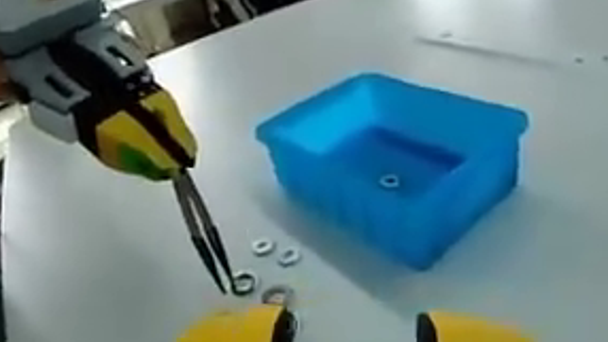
is the blue container over 11 inches wide
True or false?
false
